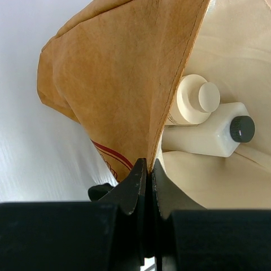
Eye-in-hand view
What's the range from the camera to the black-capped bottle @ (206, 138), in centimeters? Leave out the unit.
29

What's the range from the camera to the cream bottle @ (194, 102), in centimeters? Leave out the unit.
28

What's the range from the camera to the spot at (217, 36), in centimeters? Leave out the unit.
26

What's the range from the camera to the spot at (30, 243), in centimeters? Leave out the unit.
3

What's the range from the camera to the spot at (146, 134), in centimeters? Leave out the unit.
15

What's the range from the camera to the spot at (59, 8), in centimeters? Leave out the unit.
33

